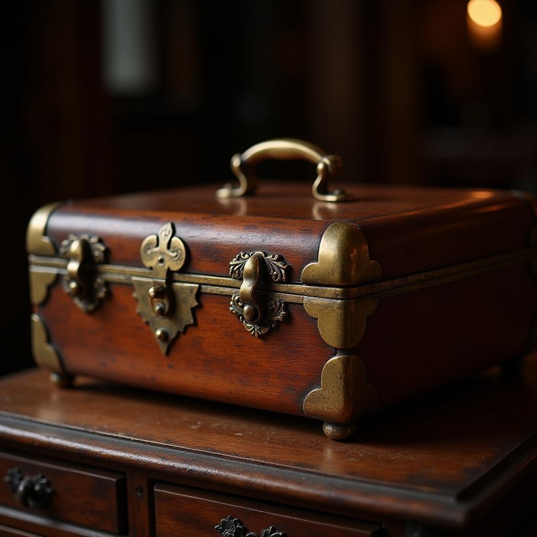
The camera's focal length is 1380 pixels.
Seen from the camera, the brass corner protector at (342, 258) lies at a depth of 93.6 cm.
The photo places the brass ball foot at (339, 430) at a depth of 96.5 cm.
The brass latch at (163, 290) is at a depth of 103.2 cm.
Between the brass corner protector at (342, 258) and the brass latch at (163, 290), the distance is 16.2 cm.
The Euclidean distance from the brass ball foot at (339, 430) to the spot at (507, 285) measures 21.1 cm.
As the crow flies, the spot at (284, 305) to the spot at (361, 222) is 8.0 cm.
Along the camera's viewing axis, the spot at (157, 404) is 107.5 cm out.
